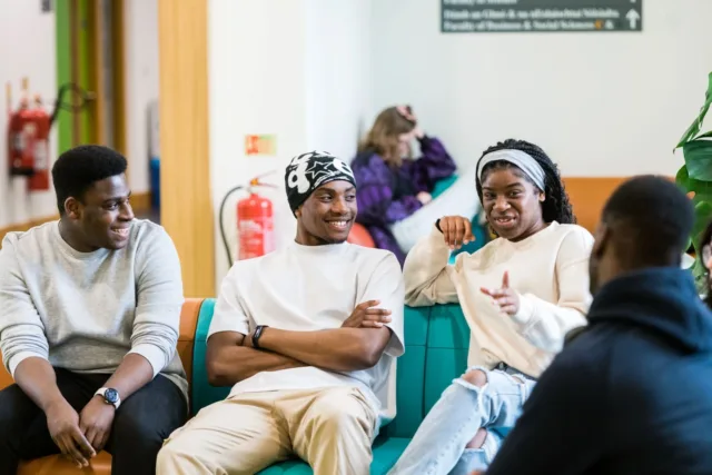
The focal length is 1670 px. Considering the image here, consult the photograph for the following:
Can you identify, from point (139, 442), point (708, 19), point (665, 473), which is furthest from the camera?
point (708, 19)

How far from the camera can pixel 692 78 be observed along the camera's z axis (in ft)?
36.0

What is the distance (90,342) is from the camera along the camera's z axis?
4472 millimetres

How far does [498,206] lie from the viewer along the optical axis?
4.40m

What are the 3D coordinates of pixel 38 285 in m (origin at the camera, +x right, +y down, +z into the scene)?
(-0.85, 0.13, 4.46)

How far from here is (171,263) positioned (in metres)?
4.60

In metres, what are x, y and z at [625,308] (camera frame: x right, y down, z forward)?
(0.35, 0.09, 2.14)

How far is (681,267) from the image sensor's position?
7.48 ft

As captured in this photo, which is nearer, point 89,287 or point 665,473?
point 665,473

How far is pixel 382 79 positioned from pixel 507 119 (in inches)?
36.5

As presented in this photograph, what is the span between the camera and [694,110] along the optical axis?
10951 mm

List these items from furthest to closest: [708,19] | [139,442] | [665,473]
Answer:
[708,19], [139,442], [665,473]

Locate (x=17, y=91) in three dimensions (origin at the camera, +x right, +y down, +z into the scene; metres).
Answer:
(-2.20, -0.95, 10.86)

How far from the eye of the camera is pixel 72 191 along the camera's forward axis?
446 cm

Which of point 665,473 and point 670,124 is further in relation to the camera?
point 670,124

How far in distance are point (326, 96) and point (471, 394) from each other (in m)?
5.39

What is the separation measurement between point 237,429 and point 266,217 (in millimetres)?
4142

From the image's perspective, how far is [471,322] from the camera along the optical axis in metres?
4.47

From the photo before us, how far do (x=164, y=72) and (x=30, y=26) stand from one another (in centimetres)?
342

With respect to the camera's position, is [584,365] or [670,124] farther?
[670,124]

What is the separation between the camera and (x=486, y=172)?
455cm

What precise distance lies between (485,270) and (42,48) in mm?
7871

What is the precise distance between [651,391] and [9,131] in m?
8.95
